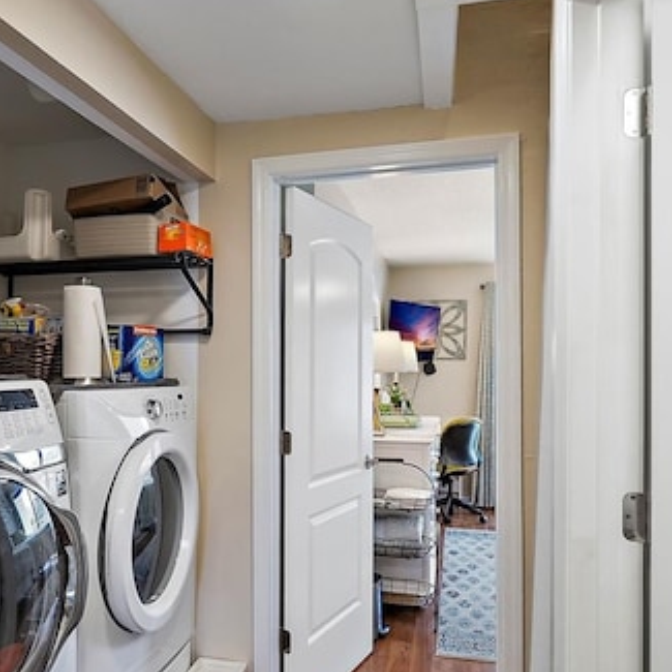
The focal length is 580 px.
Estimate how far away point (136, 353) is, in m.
1.905
